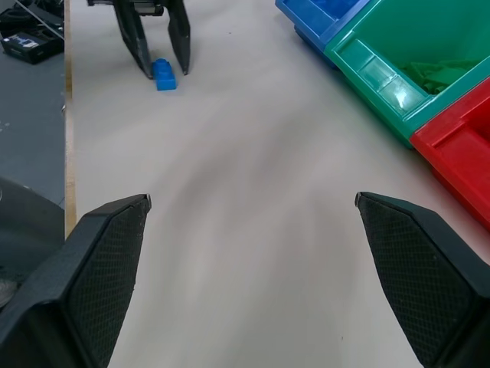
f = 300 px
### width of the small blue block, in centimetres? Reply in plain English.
Something like 1.6 cm.

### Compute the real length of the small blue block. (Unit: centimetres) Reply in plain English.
2.9 cm.

